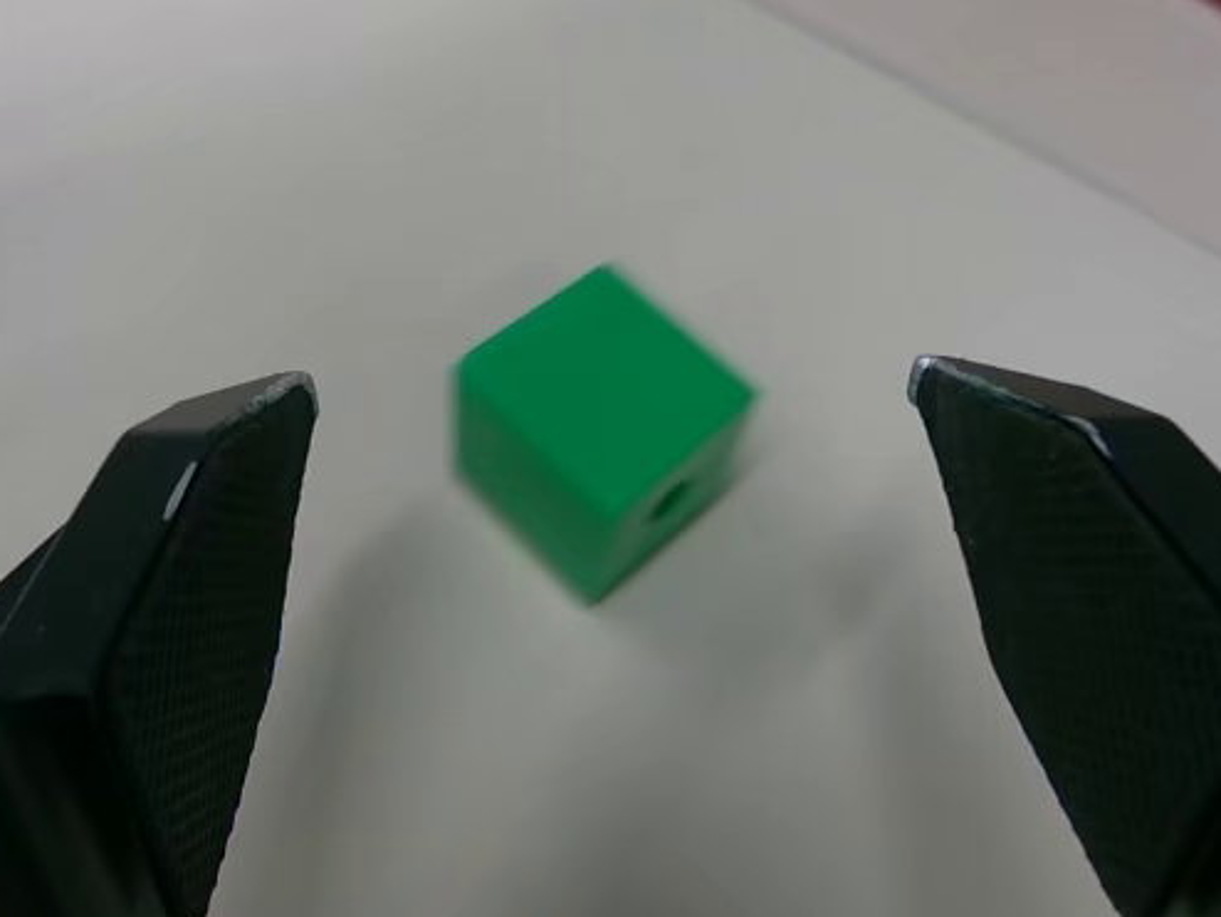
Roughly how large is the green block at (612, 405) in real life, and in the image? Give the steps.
Real span: about 3.9 cm
Opposite edges: (501, 517), (686, 332)
Apparent span = sqrt((686 - 501)^2 + (517 - 332)^2) = 262 px
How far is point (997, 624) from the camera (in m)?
0.089
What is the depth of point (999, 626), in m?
0.088
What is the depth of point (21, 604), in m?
0.060
